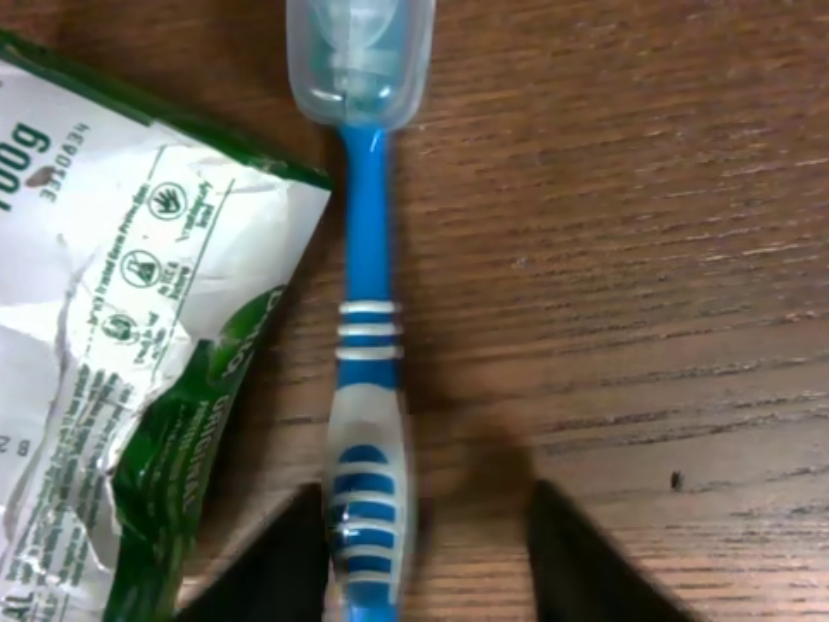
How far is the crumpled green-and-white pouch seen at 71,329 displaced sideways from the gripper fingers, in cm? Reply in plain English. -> Centering the tool tip on the crumpled green-and-white pouch seen at 71,329 calls for a sideways translation of 4.3 cm left.
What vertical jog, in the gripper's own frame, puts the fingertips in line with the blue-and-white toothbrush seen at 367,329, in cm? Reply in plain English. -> In the tool frame, the vertical correction needed to align with the blue-and-white toothbrush seen at 367,329 is 3.1 cm up.
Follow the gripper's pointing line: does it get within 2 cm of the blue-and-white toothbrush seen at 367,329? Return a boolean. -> False
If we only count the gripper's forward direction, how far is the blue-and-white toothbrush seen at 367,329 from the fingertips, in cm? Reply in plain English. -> The forward offset of the blue-and-white toothbrush seen at 367,329 from the gripper's fingertips along the gripper's pointing direction is 0.7 cm.
